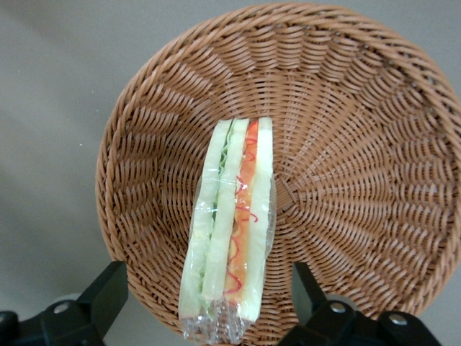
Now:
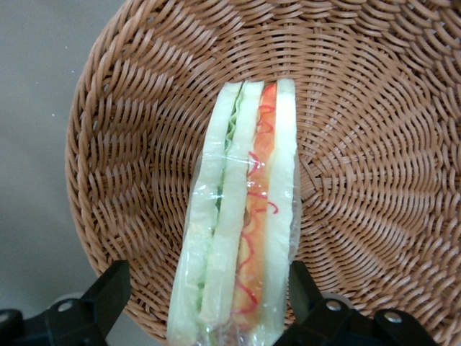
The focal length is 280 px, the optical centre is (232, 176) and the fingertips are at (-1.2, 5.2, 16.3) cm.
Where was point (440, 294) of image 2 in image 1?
[395, 284]
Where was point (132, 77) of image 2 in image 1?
[147, 118]
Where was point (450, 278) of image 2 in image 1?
[403, 271]
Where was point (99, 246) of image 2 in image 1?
[121, 251]
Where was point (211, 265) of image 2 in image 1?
[209, 259]
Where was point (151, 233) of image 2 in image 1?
[161, 239]
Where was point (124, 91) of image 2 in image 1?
[141, 128]
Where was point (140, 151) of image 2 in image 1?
[152, 173]
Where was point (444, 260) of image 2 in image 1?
[399, 257]
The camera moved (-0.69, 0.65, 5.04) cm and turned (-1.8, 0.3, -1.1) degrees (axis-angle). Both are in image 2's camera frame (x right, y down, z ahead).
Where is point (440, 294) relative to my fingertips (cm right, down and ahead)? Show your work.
In image 1: (395, 284)
Lens distortion: small
Corrected for the turn = (395, 284) rotated by (1.8, -0.3, 1.1) degrees = (389, 277)
Disparity in x = 389 - 440 = -51 px
Pixels from centre = 389 - 232 = 157 px
Depth = (focal length * move right - pixels from centre * move ahead) / disparity = (280 * (-0.69) - 157 * 5.04) / (-51) = (-193.2 - 791.28) / (-51) = -984.48 / (-51) = 19.3 cm
Right of the camera = (x - centre x) * depth / focal length = (440 - 232) * 19.3 / 280 = 14.3 cm
Down from the camera = (y - centre y) * depth / focal length = (294 - 176) * 19.3 / 280 = 8.1 cm
Offset = (right, down, depth) - fingertips = (14.3, 8.1, 19.3) - (-1.2, 5.2, 16.3) = (15.5, 2.9, 3.0) cm
Between the fingers? no
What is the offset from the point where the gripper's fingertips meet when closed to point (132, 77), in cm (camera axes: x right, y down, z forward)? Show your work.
In image 1: (147, 118)
Lens distortion: small
Corrected for the turn = (147, 118) rotated by (1.8, -0.3, 1.1) degrees = (146, 107)
Disparity in y = 107 - 77 = 30 px
Pixels from centre = 107 - 176 = -69 px
Depth = (focal length * move down - pixels from centre * move ahead) / disparity = (280 * 0.65 - (-69) * 5.04) / 30 = (182 - (-347.76)) / 30 = 529.76 / 30 = 17.7 cm
Right of the camera = (x - centre x) * depth / focal length = (132 - 232) * 17.7 / 280 = -6.3 cm
Down from the camera = (y - centre y) * depth / focal length = (77 - 176) * 17.7 / 280 = -6.3 cm
Offset = (right, down, depth) - fingertips = (-6.3, -6.3, 17.7) - (-1.2, 5.2, 16.3) = (-5.1, -11.5, 1.4) cm
Between the fingers? no
